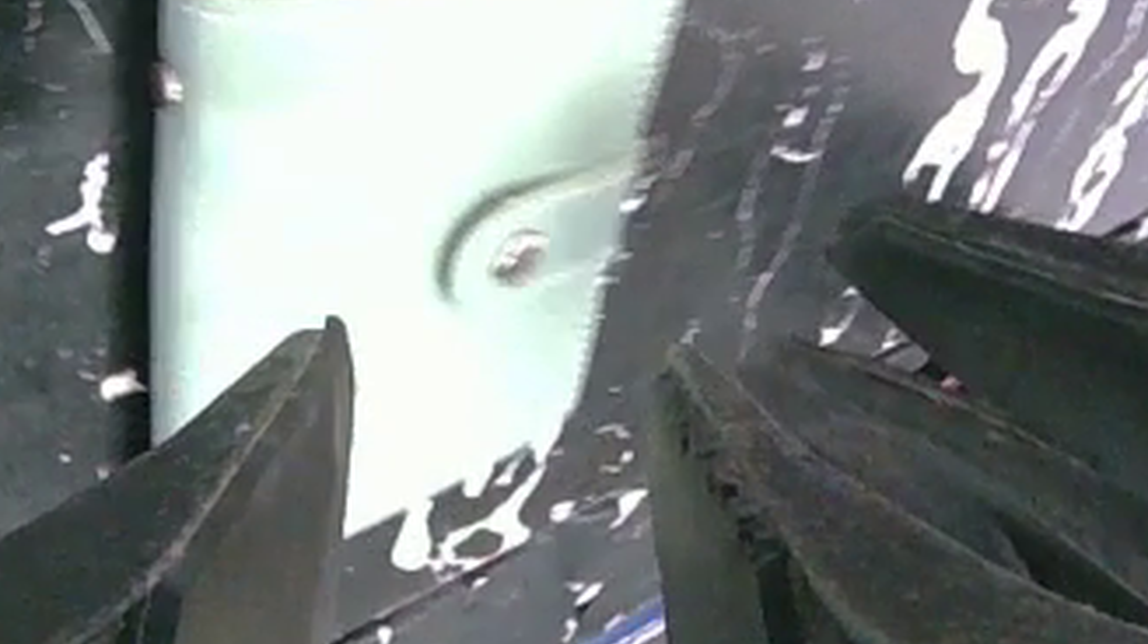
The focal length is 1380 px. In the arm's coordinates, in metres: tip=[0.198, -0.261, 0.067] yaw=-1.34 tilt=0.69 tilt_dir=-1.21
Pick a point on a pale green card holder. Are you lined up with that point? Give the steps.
Pale green card holder: at (407, 85)
Spot straight below the gripper: (302, 166)
Gap right in the image: about 0.016 m
Gap up in the image: about 0.006 m
Image right, in the arm's axes = (cos(yaw), sin(yaw)) = (cos(-1.34), sin(-1.34)) = (0.229, -0.973)
Image up, in the arm's axes = (-sin(yaw), cos(yaw)) = (0.973, 0.229)
Move = gap right * image right + gap up * image up = 0.016 * (0.229, -0.973) + 0.006 * (0.973, 0.229) = (0.010, -0.014) m
Target = tip + move = (0.198, -0.261) + (0.010, -0.014) = (0.208, -0.275) m
Length of the move = sqrt(0.010^2 + (-0.014)^2) = 0.017 m
Lined up (within 0.02 m)? 0.017 < 0.02, so yes
